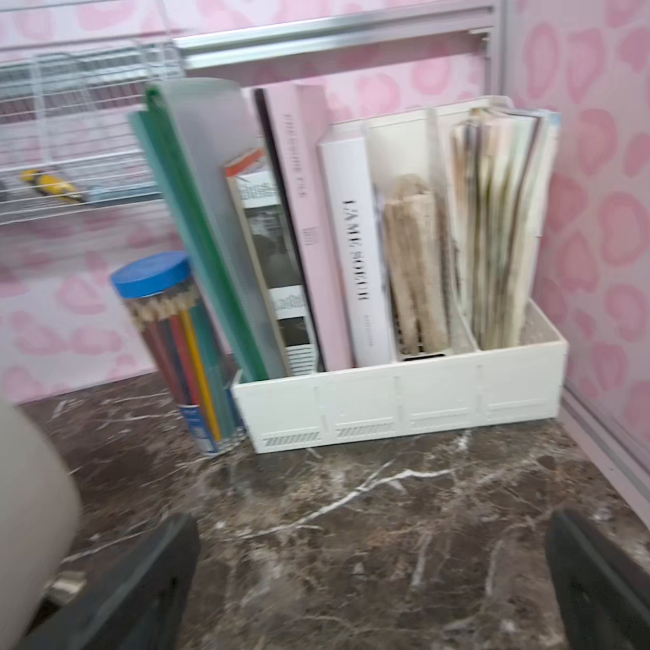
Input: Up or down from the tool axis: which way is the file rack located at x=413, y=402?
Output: down
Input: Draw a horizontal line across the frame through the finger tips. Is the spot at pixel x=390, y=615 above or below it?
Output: below
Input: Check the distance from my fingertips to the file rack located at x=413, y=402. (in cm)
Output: ~28.3 cm
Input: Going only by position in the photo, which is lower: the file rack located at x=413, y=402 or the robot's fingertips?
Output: the robot's fingertips
